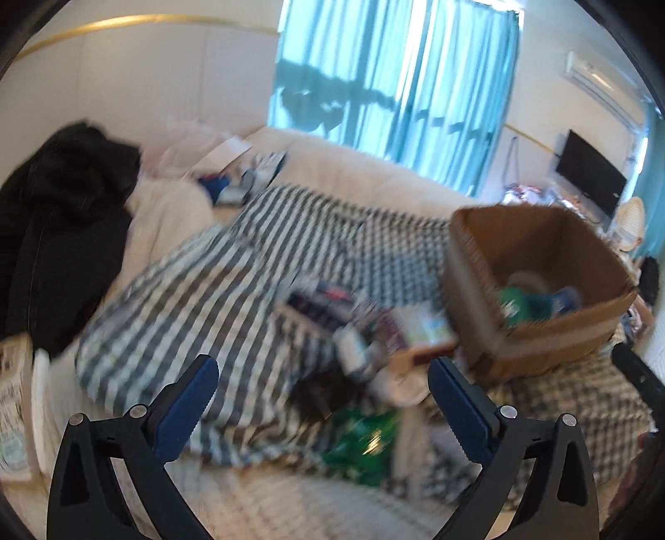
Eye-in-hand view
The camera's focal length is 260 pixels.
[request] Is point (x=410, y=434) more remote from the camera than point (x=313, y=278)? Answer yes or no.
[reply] No.
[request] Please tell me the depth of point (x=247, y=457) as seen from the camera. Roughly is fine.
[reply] Approximately 17cm.
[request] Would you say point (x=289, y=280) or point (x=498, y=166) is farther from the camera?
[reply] Point (x=498, y=166).
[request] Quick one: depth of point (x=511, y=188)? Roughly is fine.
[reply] Approximately 156cm.
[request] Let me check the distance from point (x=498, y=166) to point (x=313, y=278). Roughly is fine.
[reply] Approximately 218cm.
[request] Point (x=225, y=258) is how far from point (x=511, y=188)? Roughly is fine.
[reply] Approximately 221cm.
